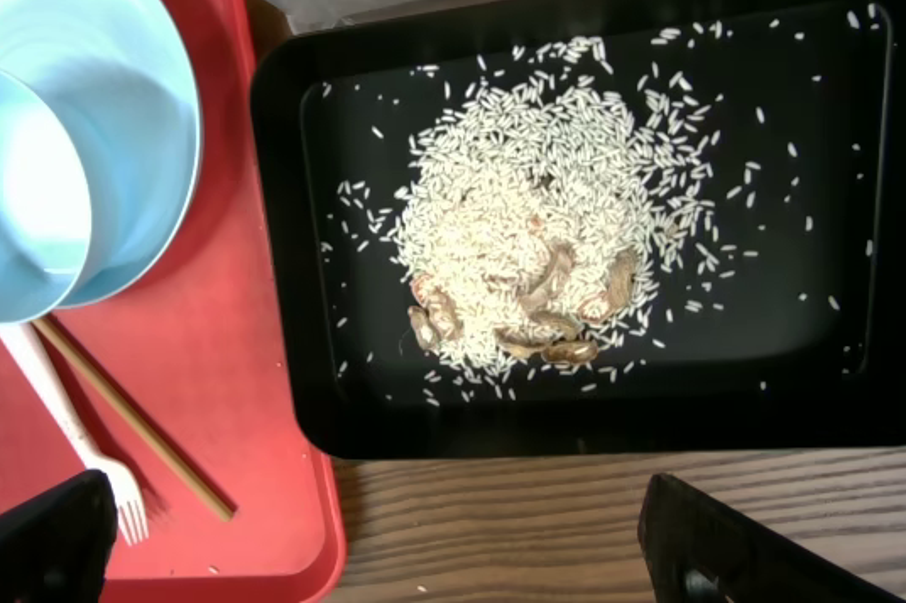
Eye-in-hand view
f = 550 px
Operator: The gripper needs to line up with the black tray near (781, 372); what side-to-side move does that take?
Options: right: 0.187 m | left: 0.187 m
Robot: right: 0.187 m
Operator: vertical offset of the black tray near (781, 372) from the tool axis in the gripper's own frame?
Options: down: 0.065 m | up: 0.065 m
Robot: down: 0.065 m
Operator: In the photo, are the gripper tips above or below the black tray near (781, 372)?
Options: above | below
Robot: below
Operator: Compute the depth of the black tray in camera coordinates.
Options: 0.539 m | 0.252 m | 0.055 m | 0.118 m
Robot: 0.252 m
